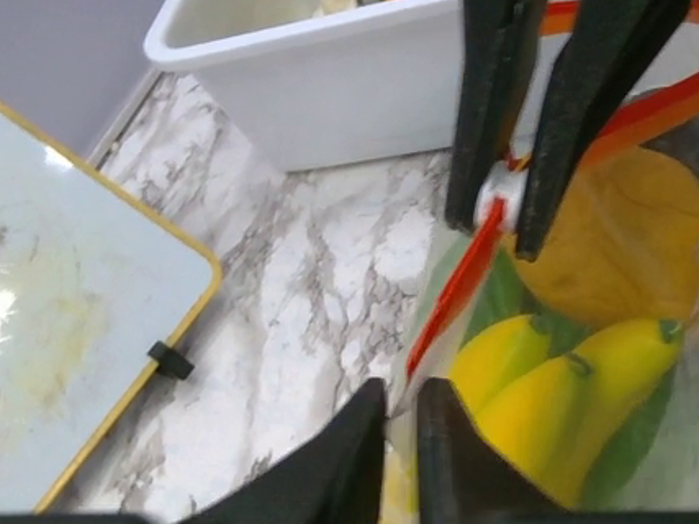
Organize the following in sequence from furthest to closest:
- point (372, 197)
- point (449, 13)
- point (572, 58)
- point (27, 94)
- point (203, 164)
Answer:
point (27, 94) → point (203, 164) → point (372, 197) → point (449, 13) → point (572, 58)

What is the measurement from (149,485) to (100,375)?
81 mm

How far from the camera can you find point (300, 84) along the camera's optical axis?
20.16 inches

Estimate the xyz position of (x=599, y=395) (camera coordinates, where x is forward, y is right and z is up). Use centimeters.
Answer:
(19.3, 7.1, -3.8)

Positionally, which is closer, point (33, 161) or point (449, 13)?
point (449, 13)

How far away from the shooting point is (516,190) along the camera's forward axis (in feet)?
0.518

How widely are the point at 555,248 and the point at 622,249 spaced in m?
0.020

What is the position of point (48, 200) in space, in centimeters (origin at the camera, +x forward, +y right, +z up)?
(51.9, -20.5, 4.1)

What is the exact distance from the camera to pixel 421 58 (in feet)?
1.541

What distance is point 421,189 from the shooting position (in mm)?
543

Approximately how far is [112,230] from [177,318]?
0.077 meters

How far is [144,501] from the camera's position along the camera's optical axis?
18.45 inches

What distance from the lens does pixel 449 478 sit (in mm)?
88

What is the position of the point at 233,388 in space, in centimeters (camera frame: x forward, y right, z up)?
(49.7, -7.8, -8.8)

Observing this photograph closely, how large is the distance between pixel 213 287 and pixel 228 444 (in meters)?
0.118

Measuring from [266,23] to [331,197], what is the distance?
0.595ft

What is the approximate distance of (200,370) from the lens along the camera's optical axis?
20.46 inches

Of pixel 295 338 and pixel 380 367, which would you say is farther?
pixel 295 338

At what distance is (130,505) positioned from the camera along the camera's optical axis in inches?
18.60

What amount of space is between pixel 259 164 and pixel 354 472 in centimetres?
56.7

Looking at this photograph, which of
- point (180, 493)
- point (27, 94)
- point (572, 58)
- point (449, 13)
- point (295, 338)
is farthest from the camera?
point (27, 94)

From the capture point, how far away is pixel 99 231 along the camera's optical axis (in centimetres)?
52.1

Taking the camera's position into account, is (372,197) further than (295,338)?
Yes
